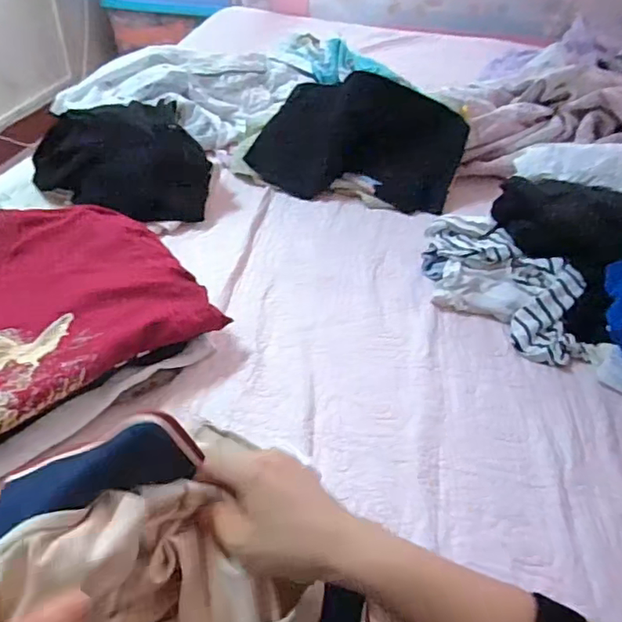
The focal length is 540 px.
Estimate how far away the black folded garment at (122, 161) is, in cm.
79.3
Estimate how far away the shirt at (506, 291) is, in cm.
70.2
